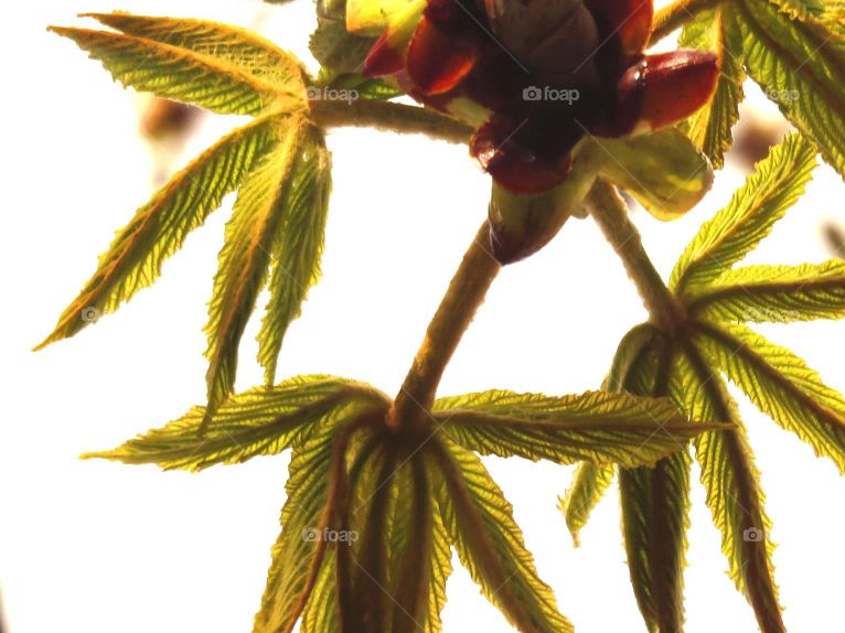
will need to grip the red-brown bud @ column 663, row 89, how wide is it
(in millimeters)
9
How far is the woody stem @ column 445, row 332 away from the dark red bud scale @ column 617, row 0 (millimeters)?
51
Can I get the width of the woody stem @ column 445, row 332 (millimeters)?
4
